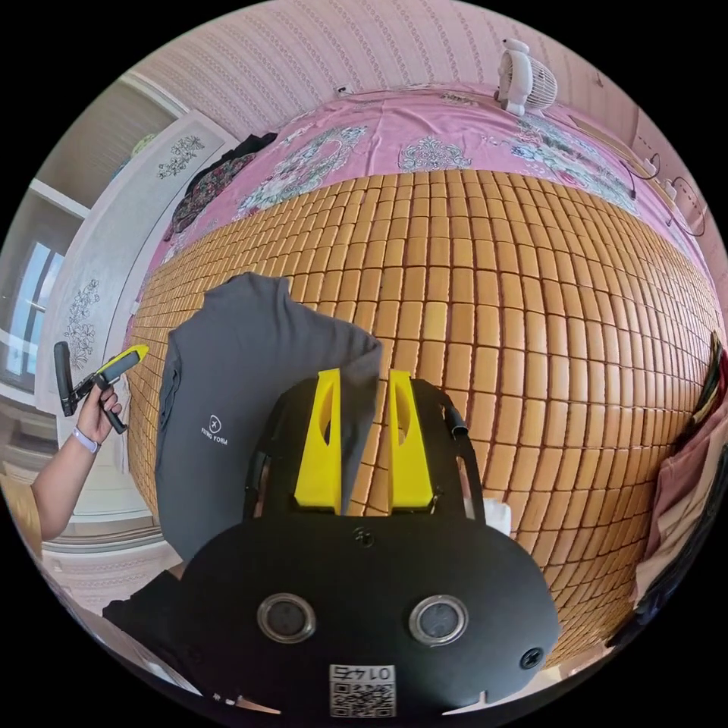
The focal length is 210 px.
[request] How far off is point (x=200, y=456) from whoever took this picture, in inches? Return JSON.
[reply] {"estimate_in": 9.9}
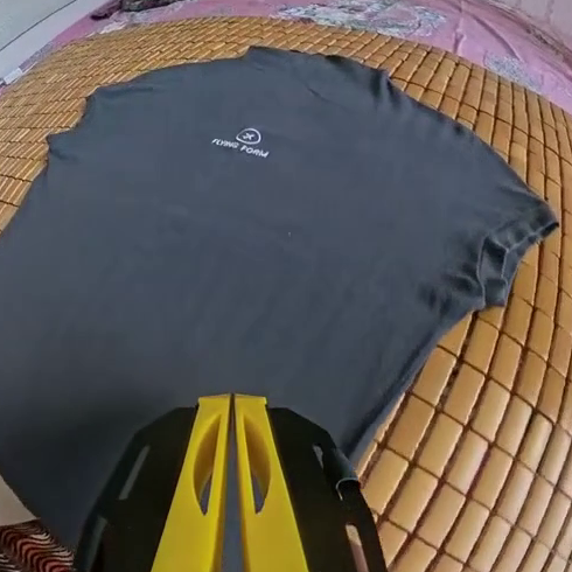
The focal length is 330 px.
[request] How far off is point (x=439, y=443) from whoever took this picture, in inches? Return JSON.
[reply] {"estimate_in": 7.2}
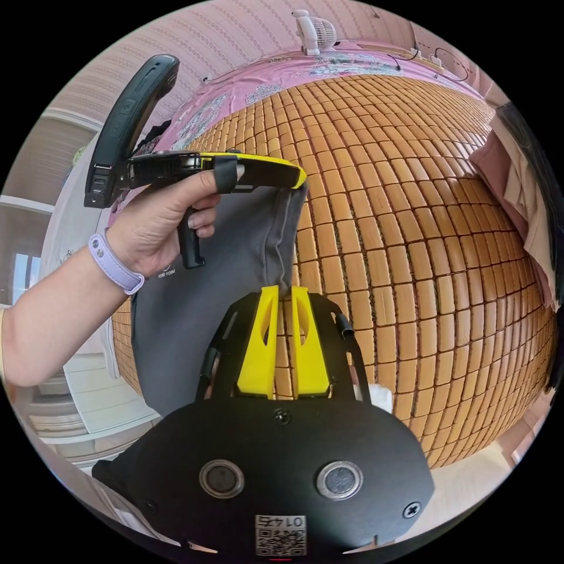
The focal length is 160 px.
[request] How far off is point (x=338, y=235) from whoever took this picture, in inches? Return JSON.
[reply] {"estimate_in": 6.4}
